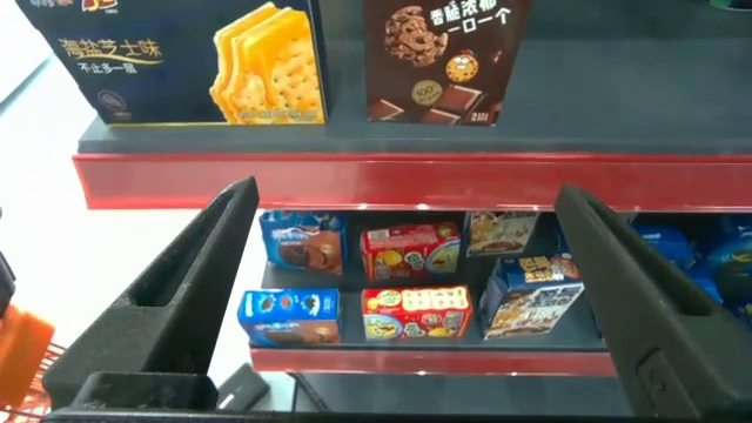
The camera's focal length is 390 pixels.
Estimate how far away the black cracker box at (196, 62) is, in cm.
25.0
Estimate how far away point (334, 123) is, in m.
0.273
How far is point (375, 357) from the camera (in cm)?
56.8
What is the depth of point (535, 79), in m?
0.297
